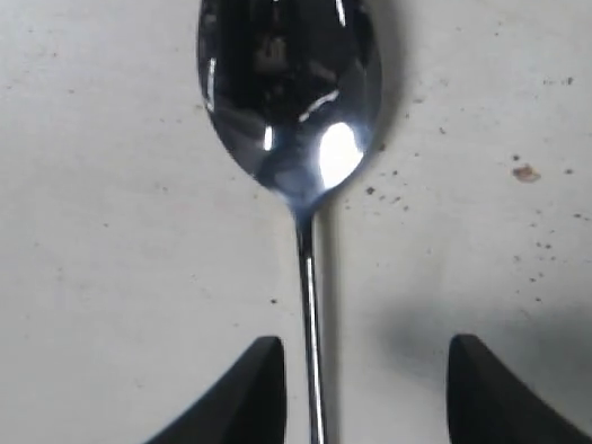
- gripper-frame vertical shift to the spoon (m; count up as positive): +0.064
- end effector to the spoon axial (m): 0.018
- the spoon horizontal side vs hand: left
